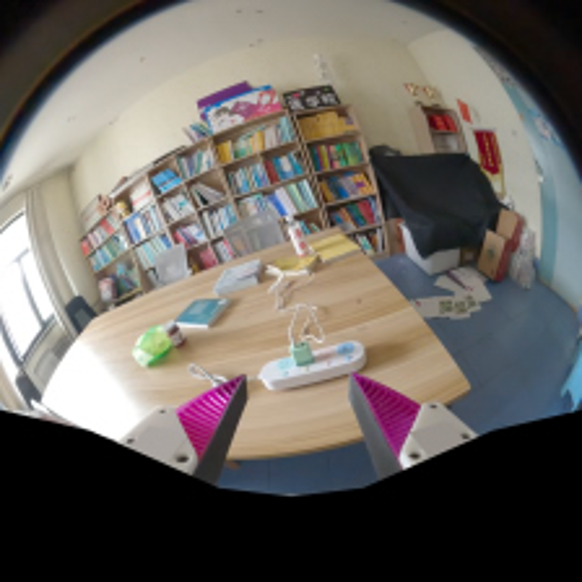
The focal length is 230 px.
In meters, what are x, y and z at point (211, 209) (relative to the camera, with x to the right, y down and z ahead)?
(-0.837, -0.855, 2.183)

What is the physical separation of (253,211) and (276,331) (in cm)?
181.3

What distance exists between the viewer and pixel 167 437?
0.229 feet

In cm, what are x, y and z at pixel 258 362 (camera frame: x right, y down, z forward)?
(-8.6, 18.8, 57.1)

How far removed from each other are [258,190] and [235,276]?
4.701ft

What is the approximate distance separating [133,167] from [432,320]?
135.61 inches

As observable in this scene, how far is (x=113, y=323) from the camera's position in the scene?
50.59 inches

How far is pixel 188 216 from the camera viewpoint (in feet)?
7.328

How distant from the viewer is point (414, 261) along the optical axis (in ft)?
6.731

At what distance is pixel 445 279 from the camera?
1657 millimetres

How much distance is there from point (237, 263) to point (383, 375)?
44.11 inches

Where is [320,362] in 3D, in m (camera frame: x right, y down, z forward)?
(0.062, 0.153, 0.464)

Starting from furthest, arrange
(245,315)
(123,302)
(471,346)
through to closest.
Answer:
(123,302) > (471,346) > (245,315)

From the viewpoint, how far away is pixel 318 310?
0.688m

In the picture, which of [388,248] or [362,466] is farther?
[388,248]

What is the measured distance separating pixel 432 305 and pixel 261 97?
2.427 m

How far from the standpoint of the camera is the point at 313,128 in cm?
181.3

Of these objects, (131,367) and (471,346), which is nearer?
(131,367)

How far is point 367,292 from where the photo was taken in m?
0.683

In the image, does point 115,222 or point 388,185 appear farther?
point 115,222

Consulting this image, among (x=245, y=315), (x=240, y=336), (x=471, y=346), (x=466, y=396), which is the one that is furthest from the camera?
(x=471, y=346)

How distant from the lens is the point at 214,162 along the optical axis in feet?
6.268

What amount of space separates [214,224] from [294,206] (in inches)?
33.74
